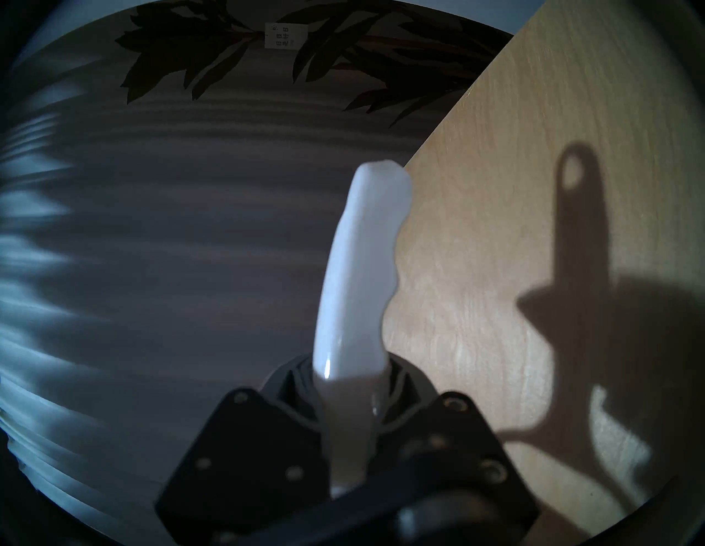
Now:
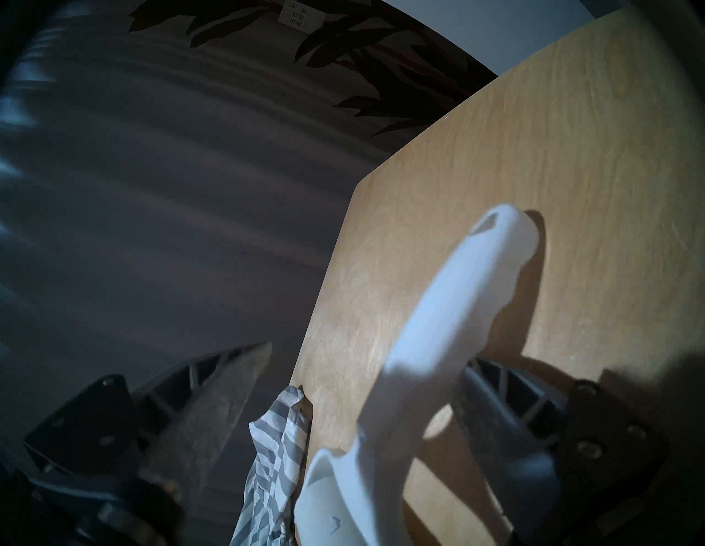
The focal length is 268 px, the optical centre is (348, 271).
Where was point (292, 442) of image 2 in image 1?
hidden
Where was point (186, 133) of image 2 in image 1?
[216, 180]
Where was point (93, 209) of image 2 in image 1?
[152, 272]
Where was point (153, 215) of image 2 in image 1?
[209, 263]
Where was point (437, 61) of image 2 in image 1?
[431, 32]
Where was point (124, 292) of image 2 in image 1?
[202, 340]
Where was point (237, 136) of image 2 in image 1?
[262, 168]
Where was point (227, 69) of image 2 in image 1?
[233, 109]
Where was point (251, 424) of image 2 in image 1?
hidden
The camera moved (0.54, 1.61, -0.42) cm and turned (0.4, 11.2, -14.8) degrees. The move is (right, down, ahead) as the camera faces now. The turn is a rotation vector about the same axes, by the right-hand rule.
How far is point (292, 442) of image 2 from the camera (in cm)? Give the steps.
Match in image 1: hidden, so can't triangulate
Depth by eye: about 25.4 cm
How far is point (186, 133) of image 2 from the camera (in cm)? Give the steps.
Match in image 1: (216, 180)
Lens distortion: too large to triangulate
Depth by eye: about 81.9 cm
